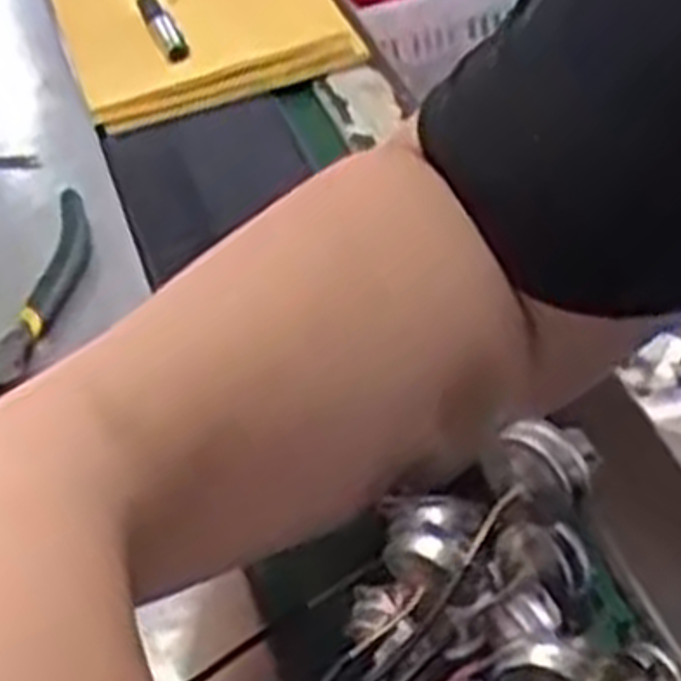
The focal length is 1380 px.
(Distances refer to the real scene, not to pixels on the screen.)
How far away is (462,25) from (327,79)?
122.1 centimetres

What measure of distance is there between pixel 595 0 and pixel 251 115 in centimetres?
29.5

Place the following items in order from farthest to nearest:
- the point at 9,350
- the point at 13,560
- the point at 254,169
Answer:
the point at 254,169, the point at 9,350, the point at 13,560

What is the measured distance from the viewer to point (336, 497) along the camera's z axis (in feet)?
1.13

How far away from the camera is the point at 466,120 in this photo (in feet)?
1.30

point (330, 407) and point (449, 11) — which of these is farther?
point (449, 11)

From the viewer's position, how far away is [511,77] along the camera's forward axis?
0.38 metres

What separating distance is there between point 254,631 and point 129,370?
3.61 inches

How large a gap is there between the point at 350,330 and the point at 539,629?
9.6 centimetres

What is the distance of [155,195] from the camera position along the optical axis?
2.029 feet

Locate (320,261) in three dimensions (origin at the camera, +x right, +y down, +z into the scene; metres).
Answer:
(-0.006, -0.022, 0.390)

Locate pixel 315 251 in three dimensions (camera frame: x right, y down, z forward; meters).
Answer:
(-0.007, -0.025, 0.393)

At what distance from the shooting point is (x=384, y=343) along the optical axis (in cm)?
37.3

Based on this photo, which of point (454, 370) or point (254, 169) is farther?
point (254, 169)

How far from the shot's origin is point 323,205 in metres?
0.41

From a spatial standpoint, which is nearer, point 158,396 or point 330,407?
point 158,396

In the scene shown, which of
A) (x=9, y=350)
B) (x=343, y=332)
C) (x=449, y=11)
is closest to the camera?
(x=343, y=332)

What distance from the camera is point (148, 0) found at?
27.41 inches

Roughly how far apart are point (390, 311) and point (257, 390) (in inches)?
2.54

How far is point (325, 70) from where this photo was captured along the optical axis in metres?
0.65

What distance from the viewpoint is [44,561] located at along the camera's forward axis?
0.24m

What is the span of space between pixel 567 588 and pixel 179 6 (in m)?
0.47

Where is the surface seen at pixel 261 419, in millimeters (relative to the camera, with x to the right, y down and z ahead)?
(-18, 18, 322)
